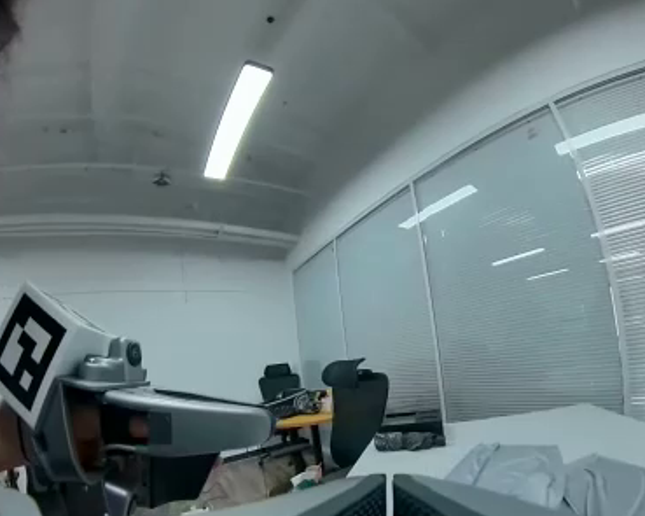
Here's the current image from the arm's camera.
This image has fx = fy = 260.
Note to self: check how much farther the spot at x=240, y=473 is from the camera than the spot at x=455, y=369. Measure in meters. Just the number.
0.71
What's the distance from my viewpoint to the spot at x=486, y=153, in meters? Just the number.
1.48
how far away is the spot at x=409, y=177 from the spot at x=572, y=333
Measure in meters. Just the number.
1.56
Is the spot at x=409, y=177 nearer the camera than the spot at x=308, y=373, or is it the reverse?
spot at x=409, y=177
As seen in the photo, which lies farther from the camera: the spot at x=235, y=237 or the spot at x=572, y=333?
spot at x=235, y=237
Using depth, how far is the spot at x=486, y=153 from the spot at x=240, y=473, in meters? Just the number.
3.39
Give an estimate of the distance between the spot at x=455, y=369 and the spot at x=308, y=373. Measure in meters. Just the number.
2.00
